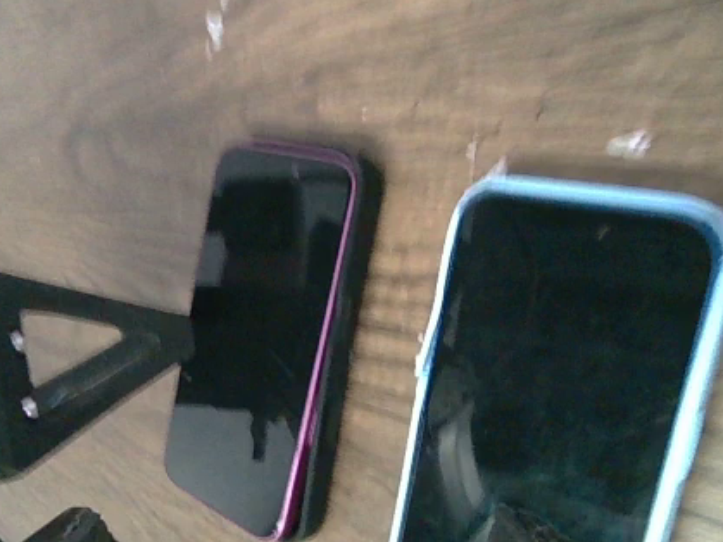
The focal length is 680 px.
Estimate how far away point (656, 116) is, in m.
0.173
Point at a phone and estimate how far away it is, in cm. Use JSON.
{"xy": [251, 449], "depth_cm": 26.7}
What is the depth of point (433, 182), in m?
0.223
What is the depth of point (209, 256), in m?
0.285
